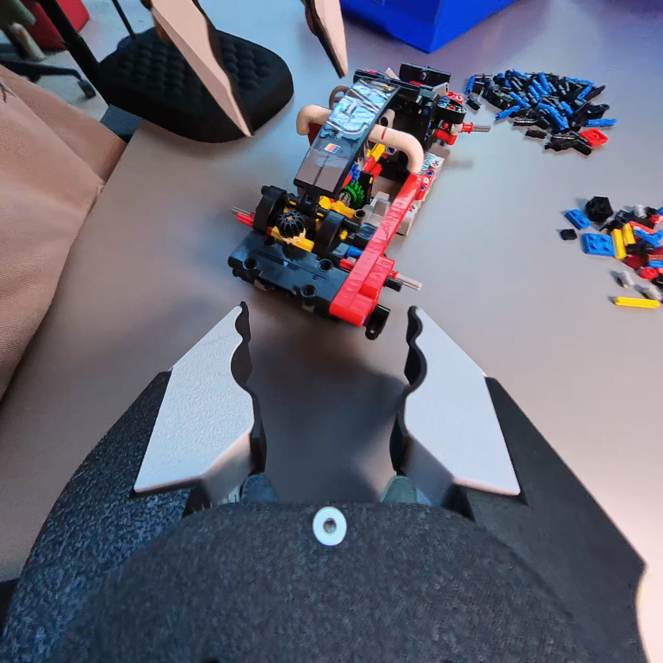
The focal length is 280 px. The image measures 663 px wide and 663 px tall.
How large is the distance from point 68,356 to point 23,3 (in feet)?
7.777

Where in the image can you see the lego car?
[344,201]

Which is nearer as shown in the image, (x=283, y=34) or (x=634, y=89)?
(x=634, y=89)

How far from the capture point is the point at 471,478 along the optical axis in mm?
61

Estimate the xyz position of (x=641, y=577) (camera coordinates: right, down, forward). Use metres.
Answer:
(0.135, 0.107, 0.121)

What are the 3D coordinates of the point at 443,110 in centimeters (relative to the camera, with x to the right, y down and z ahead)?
(7.8, -15.3, 19.3)

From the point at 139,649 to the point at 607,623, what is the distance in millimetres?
68

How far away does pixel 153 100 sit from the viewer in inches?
9.35

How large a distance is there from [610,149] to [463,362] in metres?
0.285

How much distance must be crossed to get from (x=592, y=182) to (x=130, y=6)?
2.828m

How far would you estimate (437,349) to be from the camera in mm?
100

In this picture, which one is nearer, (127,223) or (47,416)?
(47,416)

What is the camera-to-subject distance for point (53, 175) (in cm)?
18.8

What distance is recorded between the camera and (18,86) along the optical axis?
7.62 inches

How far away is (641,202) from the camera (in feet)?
0.685

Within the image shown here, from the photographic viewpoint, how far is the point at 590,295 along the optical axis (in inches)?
7.04

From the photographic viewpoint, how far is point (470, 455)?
65 millimetres

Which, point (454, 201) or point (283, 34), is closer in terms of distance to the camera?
point (454, 201)
